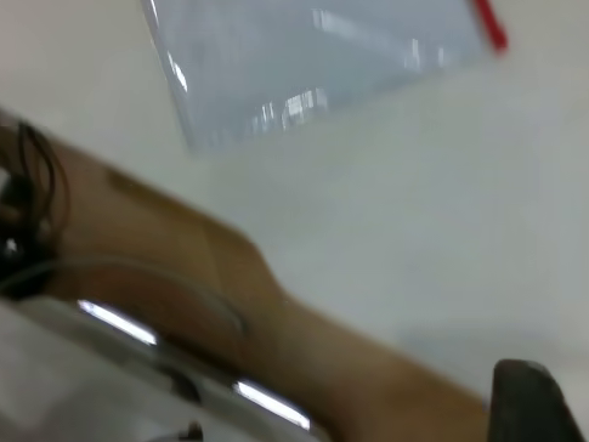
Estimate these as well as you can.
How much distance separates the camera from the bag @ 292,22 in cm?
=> 53.2
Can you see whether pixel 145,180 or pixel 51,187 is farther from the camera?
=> pixel 51,187
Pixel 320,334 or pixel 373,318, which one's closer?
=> pixel 373,318
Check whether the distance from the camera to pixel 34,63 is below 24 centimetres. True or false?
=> False.
